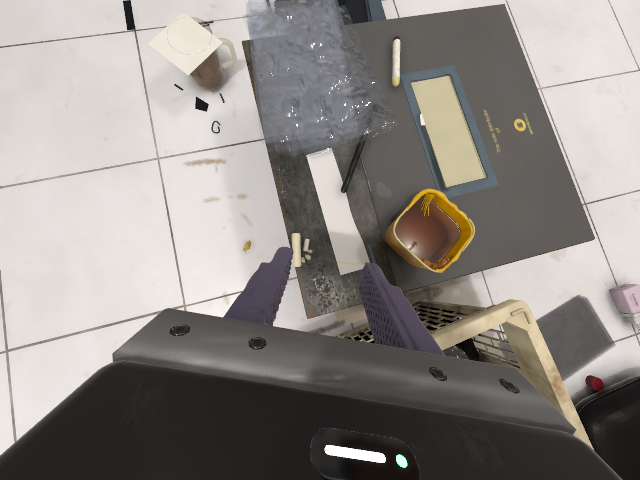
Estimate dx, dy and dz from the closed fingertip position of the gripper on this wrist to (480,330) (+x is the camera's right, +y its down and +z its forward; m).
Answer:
(0.181, 0.082, 0.091)

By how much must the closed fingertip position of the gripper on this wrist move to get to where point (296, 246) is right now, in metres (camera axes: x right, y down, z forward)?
(-0.038, -0.014, 0.144)

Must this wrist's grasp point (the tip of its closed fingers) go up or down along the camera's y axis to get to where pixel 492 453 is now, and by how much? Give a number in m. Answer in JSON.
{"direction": "down", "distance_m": 0.019}

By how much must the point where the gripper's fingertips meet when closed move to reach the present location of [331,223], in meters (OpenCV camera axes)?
(0.012, -0.047, 0.165)

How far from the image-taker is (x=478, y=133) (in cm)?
38.7

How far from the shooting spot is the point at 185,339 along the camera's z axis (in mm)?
61

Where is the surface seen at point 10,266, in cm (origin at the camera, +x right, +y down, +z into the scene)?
(-56.2, 4.8, 43.2)

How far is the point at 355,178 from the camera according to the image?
36.2cm

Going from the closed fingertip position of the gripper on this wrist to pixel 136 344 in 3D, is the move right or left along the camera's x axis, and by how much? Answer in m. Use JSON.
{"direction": "left", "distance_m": 0.049}

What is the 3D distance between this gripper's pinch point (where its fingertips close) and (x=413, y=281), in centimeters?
21.1

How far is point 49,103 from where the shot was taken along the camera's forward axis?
0.478m

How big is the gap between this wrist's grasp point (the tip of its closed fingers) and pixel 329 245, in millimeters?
162

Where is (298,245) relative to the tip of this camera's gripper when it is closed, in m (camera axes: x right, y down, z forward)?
(-0.035, -0.015, 0.146)

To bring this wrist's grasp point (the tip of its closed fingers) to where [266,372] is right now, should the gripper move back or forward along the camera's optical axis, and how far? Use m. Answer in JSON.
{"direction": "back", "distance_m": 0.129}

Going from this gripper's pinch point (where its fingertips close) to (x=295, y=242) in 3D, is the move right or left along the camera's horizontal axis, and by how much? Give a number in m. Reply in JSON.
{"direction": "left", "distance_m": 0.039}

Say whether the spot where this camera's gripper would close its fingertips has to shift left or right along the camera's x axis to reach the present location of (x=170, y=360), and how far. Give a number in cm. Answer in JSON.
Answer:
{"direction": "left", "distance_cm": 3.9}

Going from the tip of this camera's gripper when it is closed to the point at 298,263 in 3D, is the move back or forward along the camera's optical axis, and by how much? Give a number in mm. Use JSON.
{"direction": "forward", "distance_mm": 141}

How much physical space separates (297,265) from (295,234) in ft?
0.141
